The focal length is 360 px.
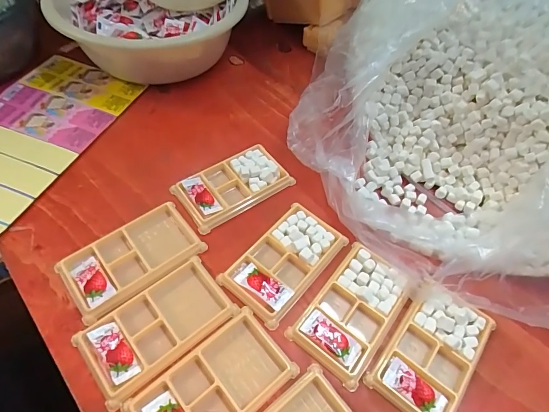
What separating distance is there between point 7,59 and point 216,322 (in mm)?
512

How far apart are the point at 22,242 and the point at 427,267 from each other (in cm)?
44.4

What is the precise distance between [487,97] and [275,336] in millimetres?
388

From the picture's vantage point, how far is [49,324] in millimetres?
351

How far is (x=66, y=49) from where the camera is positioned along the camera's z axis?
1.914ft

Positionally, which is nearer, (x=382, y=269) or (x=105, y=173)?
(x=382, y=269)

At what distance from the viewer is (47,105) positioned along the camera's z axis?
51.7 centimetres

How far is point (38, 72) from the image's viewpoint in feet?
1.817

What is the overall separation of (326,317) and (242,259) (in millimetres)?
107

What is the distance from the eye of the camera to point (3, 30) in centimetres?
51.4

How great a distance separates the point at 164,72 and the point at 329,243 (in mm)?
343

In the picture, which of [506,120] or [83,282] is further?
[506,120]

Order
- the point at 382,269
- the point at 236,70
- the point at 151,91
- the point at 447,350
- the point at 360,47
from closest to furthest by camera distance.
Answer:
the point at 447,350
the point at 382,269
the point at 360,47
the point at 151,91
the point at 236,70

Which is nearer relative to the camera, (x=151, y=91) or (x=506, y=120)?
(x=506, y=120)

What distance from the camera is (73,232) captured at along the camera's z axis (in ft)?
1.344

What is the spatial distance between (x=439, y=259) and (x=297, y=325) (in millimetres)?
182

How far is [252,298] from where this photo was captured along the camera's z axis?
372 millimetres

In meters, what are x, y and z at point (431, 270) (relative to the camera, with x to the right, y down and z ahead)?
(0.171, 0.070, 0.394)

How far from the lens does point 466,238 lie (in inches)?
16.57

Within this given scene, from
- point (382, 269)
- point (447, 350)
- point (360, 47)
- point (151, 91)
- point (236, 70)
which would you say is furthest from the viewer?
point (236, 70)

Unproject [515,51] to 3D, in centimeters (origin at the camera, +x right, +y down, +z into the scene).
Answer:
(29.3, -18.8, 44.1)

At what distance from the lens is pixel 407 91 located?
1.573 feet

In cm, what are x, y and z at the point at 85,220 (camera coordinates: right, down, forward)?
(-21.8, 1.6, 41.9)
